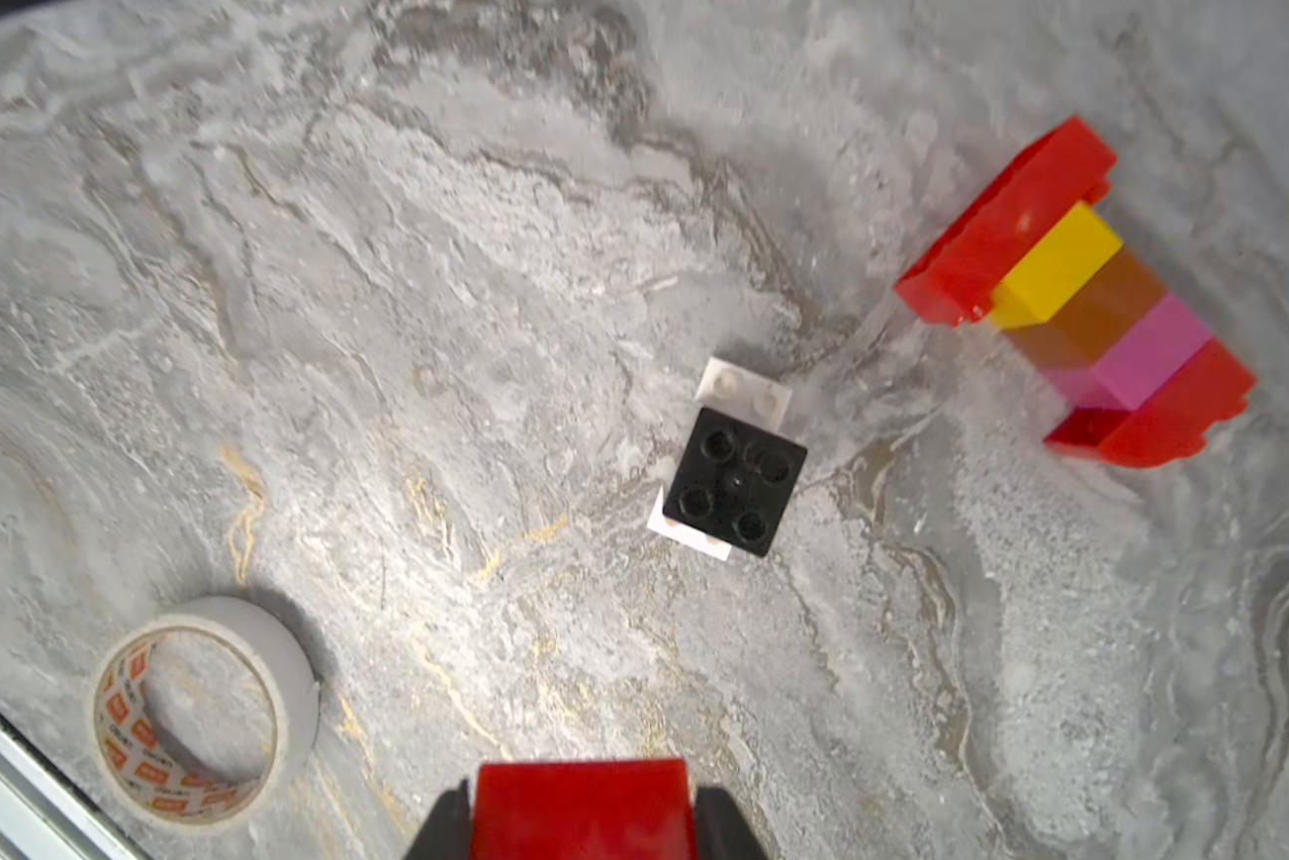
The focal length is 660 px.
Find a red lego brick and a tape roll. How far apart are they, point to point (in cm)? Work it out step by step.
Red lego brick: pixel (1058, 173), depth: about 21.2 cm
Tape roll: pixel (167, 788), depth: about 28.9 cm
Gap across the image: about 39.9 cm
Depth gap = 28.9 - 21.2 = 7.7 cm
Distance = sqrt(gap across the image^2 + depth gap^2) = sqrt(39.9^2 + 7.7^2) = 40.6 cm
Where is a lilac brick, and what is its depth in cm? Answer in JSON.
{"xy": [1117, 383], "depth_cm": 21.5}
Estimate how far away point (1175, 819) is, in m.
0.254
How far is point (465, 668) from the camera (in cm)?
28.0
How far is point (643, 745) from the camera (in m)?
0.274
